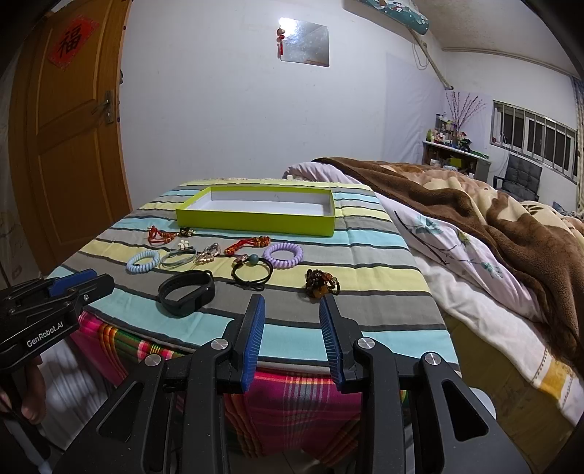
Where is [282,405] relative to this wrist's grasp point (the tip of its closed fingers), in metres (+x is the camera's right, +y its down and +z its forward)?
(-0.007, 0.086, 0.009)

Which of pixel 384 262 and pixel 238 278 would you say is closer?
pixel 238 278

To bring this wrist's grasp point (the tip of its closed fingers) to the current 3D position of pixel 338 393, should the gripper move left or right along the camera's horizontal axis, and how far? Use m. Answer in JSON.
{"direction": "right", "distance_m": 0.034}

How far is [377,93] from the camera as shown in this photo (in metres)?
1.532

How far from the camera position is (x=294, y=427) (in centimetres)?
14.8

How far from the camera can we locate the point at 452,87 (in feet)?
5.394

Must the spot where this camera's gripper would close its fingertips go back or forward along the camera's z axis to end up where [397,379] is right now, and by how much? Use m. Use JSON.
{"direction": "back", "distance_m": 0.072}

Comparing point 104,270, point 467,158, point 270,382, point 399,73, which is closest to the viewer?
point 270,382

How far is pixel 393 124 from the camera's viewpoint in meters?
1.752

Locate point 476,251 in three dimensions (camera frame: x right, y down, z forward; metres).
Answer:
(0.442, 0.016, 0.399)

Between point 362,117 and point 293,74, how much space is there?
2.279 feet

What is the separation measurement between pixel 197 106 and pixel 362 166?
109.4cm

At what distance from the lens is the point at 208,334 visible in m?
0.182

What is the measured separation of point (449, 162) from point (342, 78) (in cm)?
153.3

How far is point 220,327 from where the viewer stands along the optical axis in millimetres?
191

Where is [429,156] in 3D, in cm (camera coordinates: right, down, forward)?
(159.1, -100.9, 206.2)

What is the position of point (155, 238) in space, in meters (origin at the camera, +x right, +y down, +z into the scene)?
(-0.234, -0.011, 0.339)

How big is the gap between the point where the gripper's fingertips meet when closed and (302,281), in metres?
0.129

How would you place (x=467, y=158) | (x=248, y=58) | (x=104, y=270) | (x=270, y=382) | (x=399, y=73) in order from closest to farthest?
(x=270, y=382) → (x=104, y=270) → (x=248, y=58) → (x=399, y=73) → (x=467, y=158)

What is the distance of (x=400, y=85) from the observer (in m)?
1.561

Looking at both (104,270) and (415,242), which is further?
(415,242)

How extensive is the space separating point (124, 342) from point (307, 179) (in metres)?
0.825

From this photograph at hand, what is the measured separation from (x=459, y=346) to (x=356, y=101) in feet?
6.001

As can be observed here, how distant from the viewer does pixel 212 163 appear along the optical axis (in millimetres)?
1381

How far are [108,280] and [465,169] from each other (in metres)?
2.759

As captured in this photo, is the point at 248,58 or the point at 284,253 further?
the point at 248,58

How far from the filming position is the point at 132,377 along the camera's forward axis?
0.053 meters
